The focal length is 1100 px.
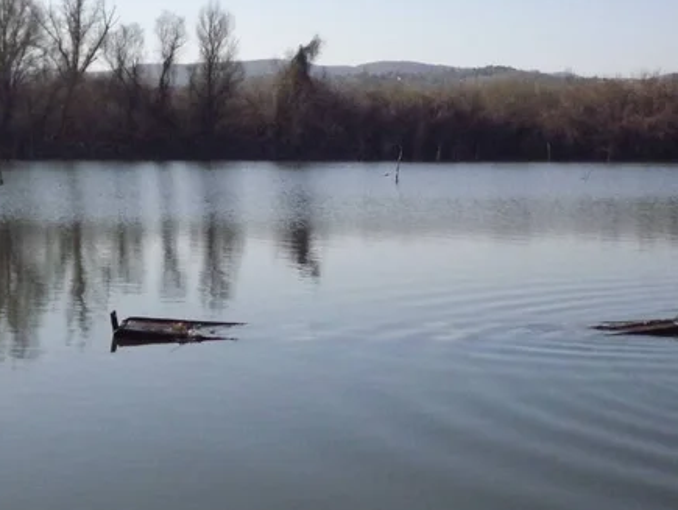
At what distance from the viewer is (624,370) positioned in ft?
43.3

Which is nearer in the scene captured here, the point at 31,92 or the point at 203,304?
the point at 203,304

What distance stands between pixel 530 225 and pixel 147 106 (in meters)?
52.4

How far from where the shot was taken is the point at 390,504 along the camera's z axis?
879 centimetres

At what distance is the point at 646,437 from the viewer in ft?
34.3

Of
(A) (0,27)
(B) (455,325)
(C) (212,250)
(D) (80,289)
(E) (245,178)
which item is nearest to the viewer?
(B) (455,325)

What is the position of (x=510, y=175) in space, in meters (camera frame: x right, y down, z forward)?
(9.90, -4.59, 63.08)

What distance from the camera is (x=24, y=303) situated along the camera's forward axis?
1848 centimetres

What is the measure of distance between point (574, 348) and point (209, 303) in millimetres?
6663

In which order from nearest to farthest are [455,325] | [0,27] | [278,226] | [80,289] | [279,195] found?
[455,325], [80,289], [278,226], [279,195], [0,27]

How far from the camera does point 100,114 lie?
256 feet

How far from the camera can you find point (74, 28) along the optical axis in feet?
247

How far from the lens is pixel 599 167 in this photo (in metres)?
75.0

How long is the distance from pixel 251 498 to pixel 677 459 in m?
3.81

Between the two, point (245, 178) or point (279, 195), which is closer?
point (279, 195)

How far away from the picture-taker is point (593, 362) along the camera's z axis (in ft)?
44.5

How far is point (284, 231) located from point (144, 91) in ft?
172

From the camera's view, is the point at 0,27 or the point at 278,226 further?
the point at 0,27

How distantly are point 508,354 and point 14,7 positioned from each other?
62214mm

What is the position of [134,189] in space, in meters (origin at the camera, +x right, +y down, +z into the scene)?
(-8.79, -2.83, 47.65)

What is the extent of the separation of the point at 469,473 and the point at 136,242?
758 inches

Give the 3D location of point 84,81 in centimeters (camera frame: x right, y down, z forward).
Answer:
(-1780, -1214, 7749)

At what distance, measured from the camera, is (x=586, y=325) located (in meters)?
16.2
